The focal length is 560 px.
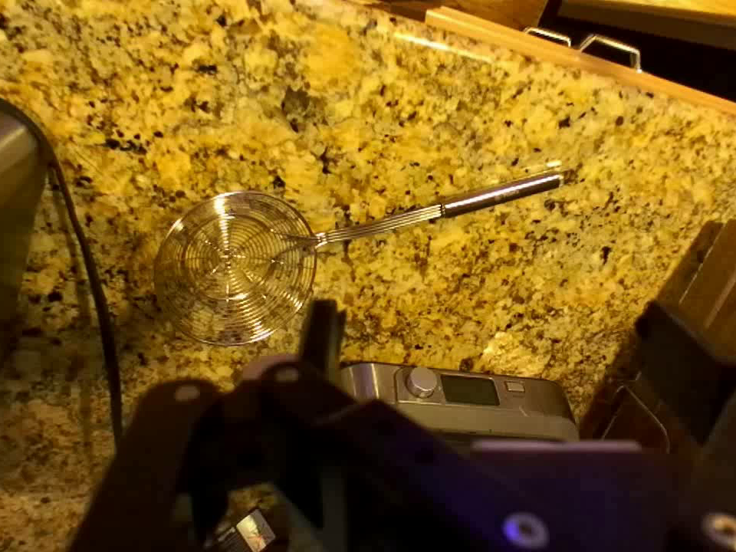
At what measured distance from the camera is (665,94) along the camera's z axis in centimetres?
53.0

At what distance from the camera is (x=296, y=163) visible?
0.491 m

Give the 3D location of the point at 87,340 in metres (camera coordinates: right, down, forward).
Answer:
(-0.263, 0.061, 0.537)

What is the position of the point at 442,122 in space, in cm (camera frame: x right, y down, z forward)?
(6.6, -13.6, 49.6)

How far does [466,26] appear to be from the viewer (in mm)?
497

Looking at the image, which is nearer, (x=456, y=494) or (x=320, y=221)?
(x=456, y=494)

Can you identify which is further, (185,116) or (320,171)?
(320,171)

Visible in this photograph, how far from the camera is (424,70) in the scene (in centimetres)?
47.2

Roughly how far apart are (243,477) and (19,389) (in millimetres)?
533

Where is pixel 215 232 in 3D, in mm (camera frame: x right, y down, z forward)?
(-135, -38, 504)

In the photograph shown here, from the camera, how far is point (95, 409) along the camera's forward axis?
576mm

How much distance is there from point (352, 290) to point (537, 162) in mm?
217

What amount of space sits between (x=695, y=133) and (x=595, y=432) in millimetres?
384

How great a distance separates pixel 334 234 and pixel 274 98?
0.132m

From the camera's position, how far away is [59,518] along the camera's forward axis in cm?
63.4

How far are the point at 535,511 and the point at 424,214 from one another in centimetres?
46.8

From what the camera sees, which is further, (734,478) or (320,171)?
(320,171)

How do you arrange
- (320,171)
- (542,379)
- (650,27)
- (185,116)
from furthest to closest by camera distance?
(650,27) → (542,379) → (320,171) → (185,116)

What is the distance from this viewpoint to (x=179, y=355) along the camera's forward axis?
0.560 meters

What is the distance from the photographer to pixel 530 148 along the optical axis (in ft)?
1.716

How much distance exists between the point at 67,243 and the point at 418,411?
1.160 ft

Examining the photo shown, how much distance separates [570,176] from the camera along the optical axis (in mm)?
545

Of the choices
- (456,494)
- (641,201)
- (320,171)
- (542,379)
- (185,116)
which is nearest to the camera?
(456,494)
